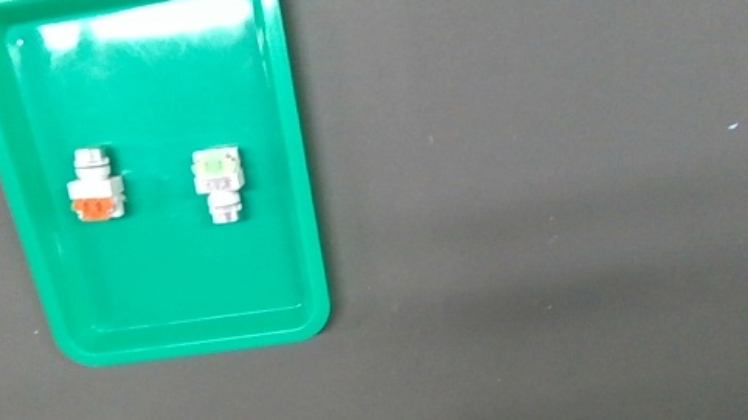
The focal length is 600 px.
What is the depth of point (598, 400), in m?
0.61
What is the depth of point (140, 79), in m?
0.51
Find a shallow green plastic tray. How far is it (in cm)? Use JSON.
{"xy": [154, 62], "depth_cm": 50.9}
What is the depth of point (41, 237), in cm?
53.5
